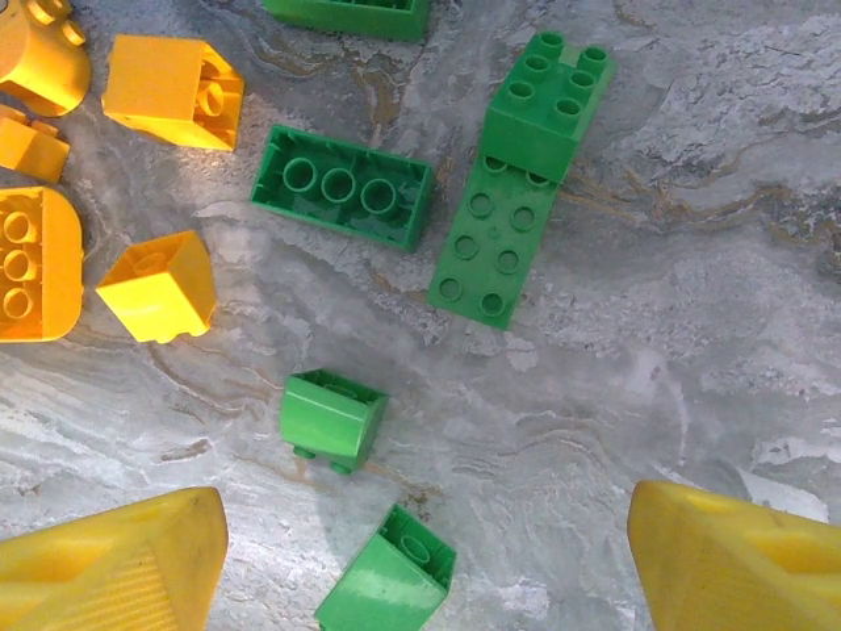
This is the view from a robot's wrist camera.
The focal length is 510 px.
Q1. Gripper needs to face the small green block near (377,19). What's the shift across and up/down? Report lengths in centimeters. Just the number. Use signs: + is right and down.
A1. -1.8, -9.2

Q2. Sideways and up-down adjustment to point the claw at the yellow brick near (174,91)? Report lengths in centimeters. Just the number. Use signs: + is right and down.
A2. -9.4, -6.7

Q3. how much up/down does the arm need to go, in the end effector's frame, to face the small green plastic brick near (392,588) straight on
Report lengths in centimeters. Just the number. Positive means down.
A3. +8.5

Q4. Left or right of the gripper: the small green plastic brick near (392,588)?
A4. left

